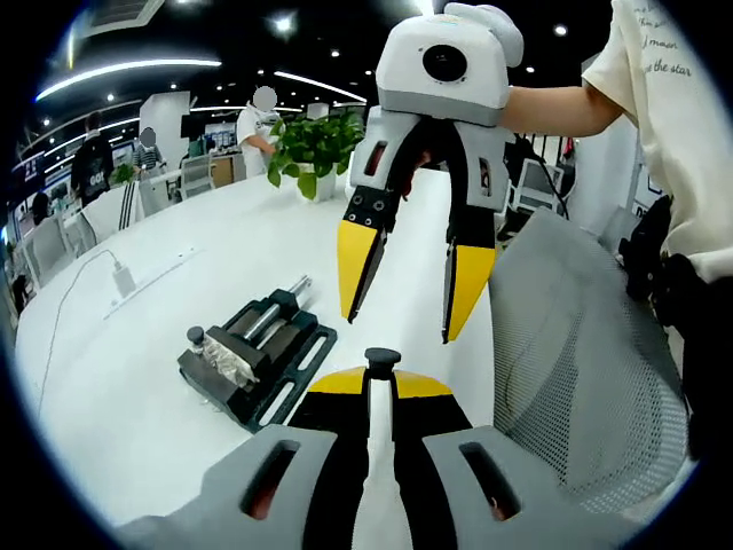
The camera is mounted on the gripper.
<question>More than 40 cm between the camera and pixel <269, 361>?</question>
<answer>no</answer>
<question>What depth does the camera see pixel <290, 450> at?</question>
<answer>Its depth is about 5.1 cm.</answer>
<question>If you stretched a string from pixel <269, 361> straight to pixel <406, 364>, how long would it be?</question>
<answer>It's about 13.7 cm.</answer>
<question>How do pixel <406, 364> and pixel <265, 277> compare, which is closer to the camera?</question>
<answer>Pixel <406, 364> is the nearer one.</answer>
